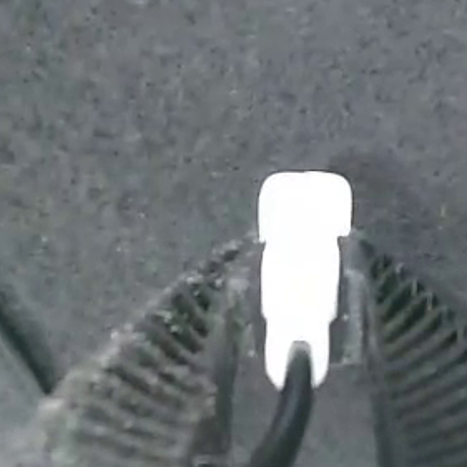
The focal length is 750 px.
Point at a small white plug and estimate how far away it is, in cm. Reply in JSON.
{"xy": [303, 243], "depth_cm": 12.3}
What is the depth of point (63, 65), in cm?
12.5
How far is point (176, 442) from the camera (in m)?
0.085
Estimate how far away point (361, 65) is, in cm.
13.1
